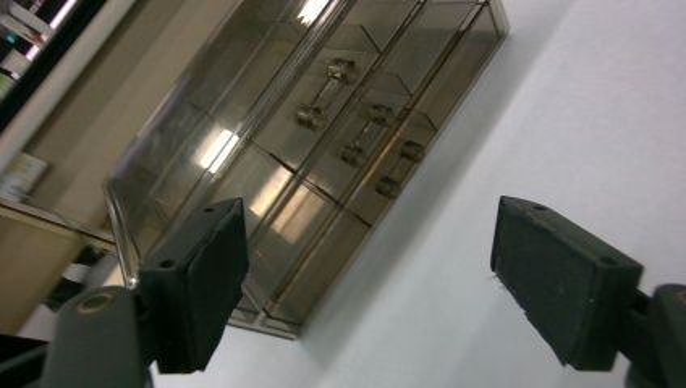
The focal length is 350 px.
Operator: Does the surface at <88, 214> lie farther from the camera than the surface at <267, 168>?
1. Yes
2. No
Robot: 1
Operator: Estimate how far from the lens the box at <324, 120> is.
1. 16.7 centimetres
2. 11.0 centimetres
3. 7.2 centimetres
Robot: 1
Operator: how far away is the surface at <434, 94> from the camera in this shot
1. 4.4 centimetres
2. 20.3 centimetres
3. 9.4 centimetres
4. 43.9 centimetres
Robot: 2
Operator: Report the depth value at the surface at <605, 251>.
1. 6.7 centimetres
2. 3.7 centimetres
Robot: 1
